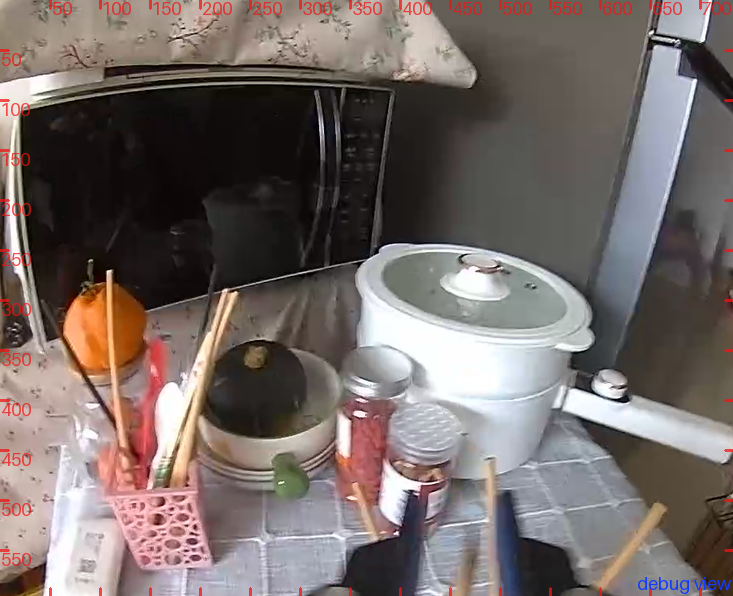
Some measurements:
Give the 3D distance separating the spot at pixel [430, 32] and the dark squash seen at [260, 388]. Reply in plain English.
Between the spot at pixel [430, 32] and the dark squash seen at [260, 388], the distance is 45.3 centimeters.
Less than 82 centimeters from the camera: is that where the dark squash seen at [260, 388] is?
yes
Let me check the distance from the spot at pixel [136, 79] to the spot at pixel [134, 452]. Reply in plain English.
Going straight from the spot at pixel [136, 79] to the spot at pixel [134, 452] covers 34.0 centimeters.
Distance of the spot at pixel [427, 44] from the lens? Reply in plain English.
The camera depth at the spot at pixel [427, 44] is 54.5 centimeters.
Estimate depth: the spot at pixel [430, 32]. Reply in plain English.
Looking through the camera, the spot at pixel [430, 32] is about 54.0 centimeters away.
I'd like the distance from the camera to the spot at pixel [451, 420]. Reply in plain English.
The spot at pixel [451, 420] sits 38.1 centimeters from the camera.
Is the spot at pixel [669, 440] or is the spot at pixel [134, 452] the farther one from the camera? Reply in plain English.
Seen from the camera, of the spot at pixel [669, 440] and the spot at pixel [134, 452] the further one is the spot at pixel [669, 440].
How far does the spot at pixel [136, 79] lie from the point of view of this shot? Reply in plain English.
From the viewpoint of this photo, the spot at pixel [136, 79] is 41.0 centimeters away.
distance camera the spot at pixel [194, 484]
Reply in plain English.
The camera depth at the spot at pixel [194, 484] is 32.7 centimeters.
